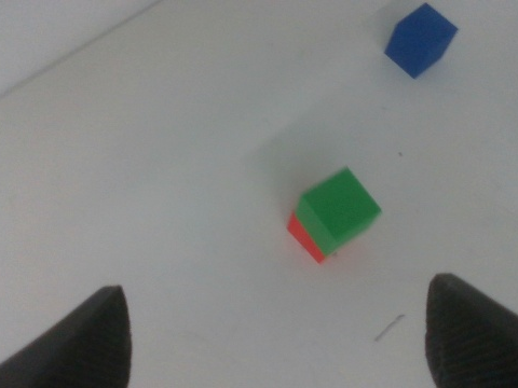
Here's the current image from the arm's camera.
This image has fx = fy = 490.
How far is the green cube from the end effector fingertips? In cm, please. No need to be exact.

29 cm

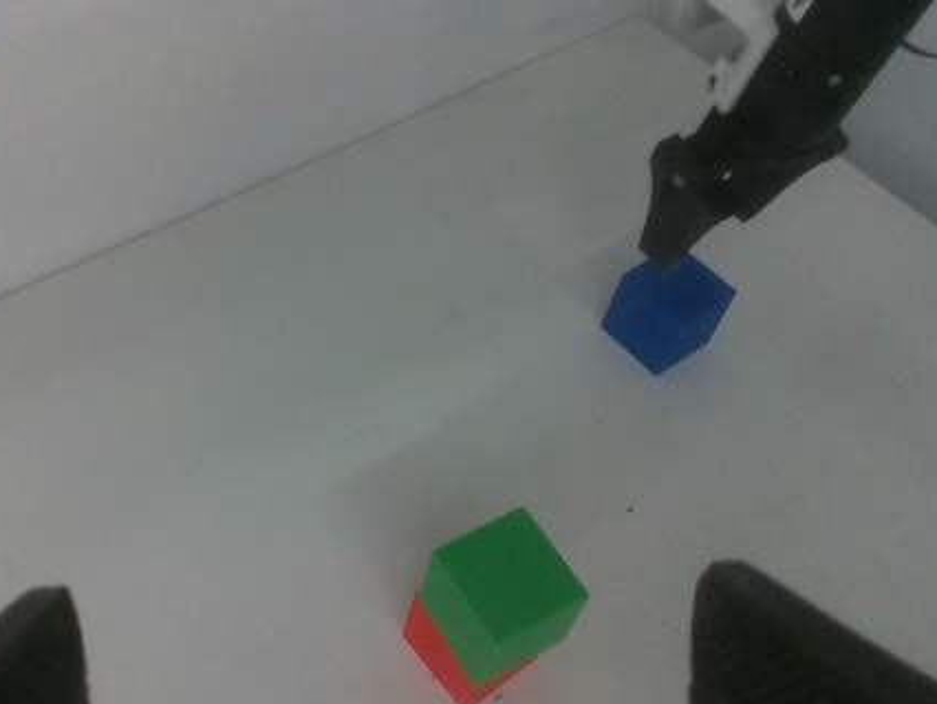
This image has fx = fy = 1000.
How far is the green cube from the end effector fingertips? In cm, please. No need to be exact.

31 cm

